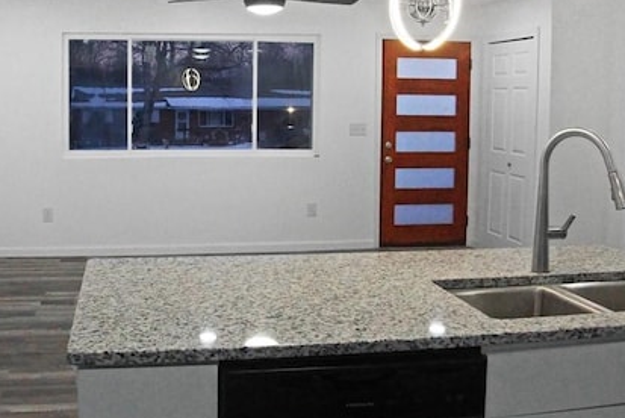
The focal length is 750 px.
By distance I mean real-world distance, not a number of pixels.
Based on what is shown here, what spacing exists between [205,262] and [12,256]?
4568mm

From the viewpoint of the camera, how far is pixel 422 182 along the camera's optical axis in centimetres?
714

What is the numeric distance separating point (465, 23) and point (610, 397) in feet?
18.2

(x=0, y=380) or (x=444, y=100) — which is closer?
(x=0, y=380)

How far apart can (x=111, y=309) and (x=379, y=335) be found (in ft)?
2.20

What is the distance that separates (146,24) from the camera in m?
6.42

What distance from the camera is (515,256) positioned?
8.66ft

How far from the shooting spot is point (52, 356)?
4.01 metres

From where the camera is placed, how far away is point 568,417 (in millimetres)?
1873

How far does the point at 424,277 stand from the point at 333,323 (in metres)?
0.57

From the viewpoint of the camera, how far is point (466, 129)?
716 centimetres

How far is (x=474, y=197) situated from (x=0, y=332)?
451cm

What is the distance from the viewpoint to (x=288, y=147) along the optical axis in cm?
696

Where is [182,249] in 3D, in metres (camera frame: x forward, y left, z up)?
(6.71, 1.16, -0.36)

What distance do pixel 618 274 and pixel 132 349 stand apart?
1.57 m

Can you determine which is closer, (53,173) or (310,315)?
(310,315)

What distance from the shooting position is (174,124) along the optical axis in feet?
22.2

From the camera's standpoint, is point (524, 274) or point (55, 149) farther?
point (55, 149)

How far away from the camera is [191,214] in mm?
6710

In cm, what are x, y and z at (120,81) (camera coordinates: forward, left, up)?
(662, 172, 114)

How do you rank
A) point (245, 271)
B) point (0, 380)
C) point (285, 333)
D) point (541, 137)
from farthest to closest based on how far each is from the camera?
1. point (541, 137)
2. point (0, 380)
3. point (245, 271)
4. point (285, 333)

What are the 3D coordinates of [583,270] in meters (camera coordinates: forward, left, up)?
(2.44, -0.85, -0.19)

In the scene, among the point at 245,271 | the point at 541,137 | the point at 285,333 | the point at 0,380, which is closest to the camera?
the point at 285,333
